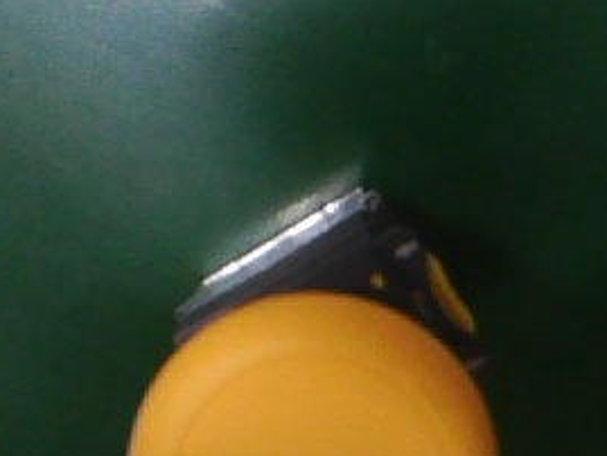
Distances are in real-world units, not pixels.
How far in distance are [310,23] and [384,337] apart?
74 millimetres

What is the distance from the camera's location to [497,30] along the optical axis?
175mm

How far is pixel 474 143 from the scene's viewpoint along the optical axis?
0.586 ft

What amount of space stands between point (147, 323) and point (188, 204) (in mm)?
21

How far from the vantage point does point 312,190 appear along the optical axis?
181 mm

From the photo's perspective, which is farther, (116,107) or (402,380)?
(116,107)

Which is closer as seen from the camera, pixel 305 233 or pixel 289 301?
pixel 289 301

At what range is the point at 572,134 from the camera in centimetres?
17.8

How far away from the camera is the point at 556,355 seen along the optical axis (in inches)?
7.26

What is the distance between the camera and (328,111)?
178mm

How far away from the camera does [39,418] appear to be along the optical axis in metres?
0.189

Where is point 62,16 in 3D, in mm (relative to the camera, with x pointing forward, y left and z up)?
(177, 38, 34)

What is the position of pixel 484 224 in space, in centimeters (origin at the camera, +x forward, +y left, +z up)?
(18.1, -3.0, 0.1)

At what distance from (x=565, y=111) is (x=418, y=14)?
2.8 cm

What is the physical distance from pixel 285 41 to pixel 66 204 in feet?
0.146

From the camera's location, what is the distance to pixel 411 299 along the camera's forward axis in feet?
0.529

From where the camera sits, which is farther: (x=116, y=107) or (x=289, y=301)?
(x=116, y=107)

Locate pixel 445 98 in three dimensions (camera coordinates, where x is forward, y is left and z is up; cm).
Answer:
(17.7, -2.3, 2.1)

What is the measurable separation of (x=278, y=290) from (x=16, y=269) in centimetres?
4.6

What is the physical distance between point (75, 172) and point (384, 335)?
81 millimetres

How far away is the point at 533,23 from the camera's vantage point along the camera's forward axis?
0.574 ft
